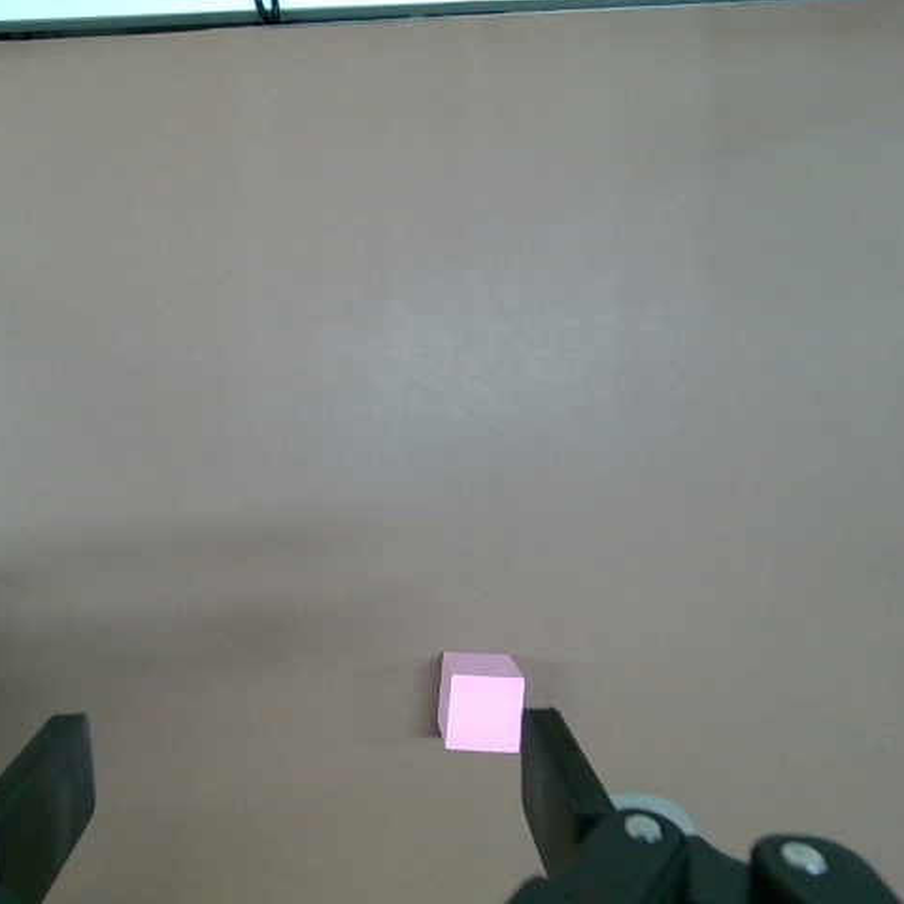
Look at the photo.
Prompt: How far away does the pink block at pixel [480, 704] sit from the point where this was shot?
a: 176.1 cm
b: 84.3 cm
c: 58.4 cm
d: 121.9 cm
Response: c

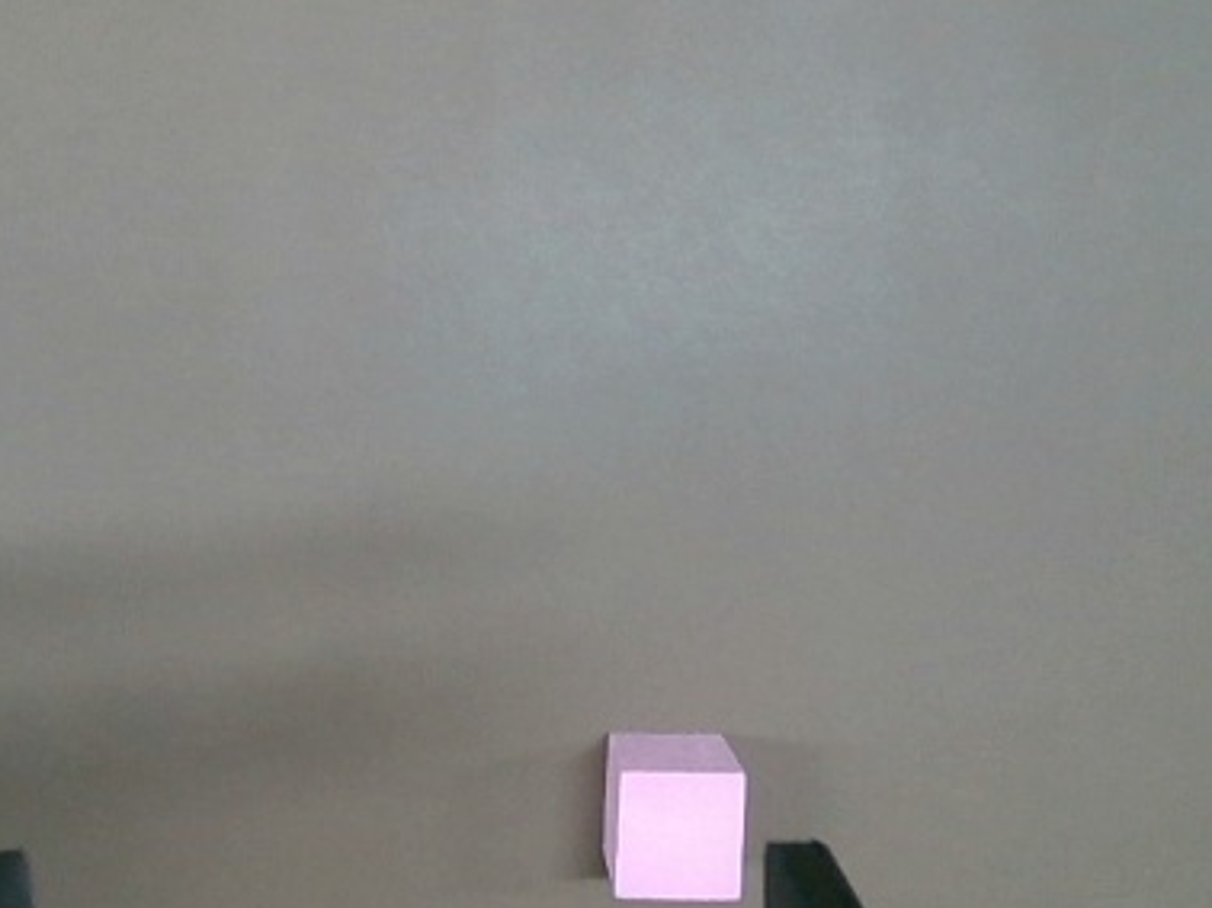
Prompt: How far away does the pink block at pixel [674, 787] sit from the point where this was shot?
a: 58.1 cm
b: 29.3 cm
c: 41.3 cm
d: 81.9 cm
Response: a

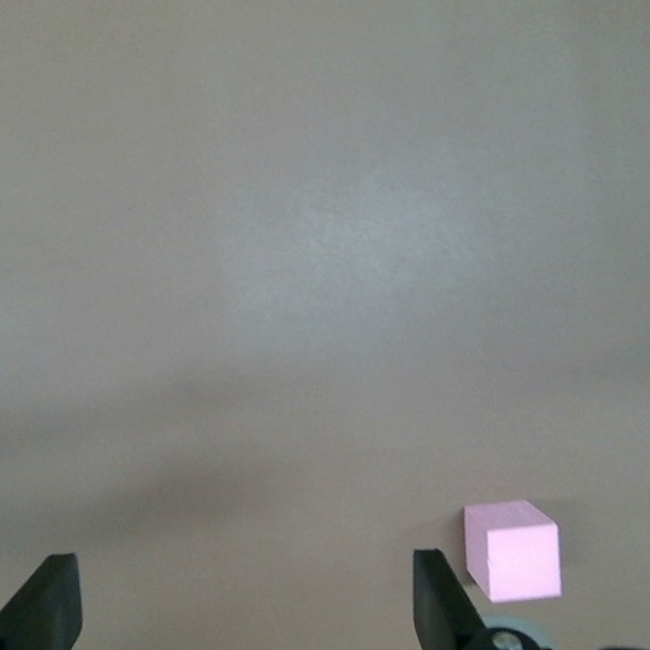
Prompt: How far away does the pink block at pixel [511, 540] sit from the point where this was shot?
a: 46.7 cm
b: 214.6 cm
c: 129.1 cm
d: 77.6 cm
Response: a

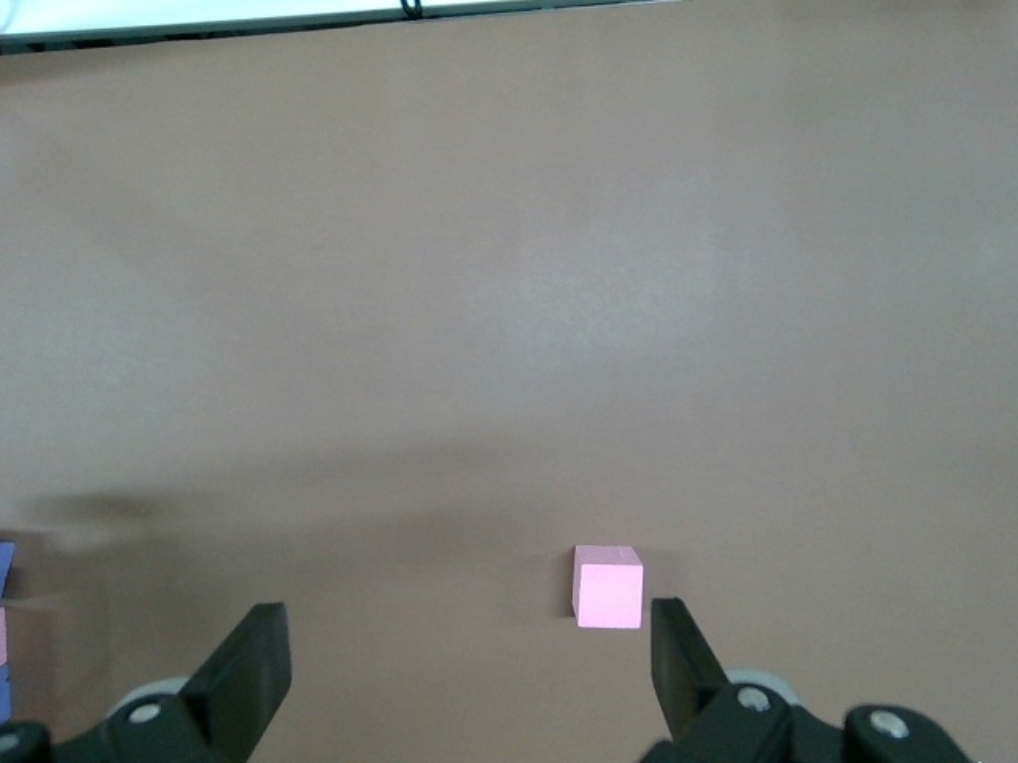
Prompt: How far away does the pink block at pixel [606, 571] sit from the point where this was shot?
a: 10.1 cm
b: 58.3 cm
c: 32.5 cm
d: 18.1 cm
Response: b

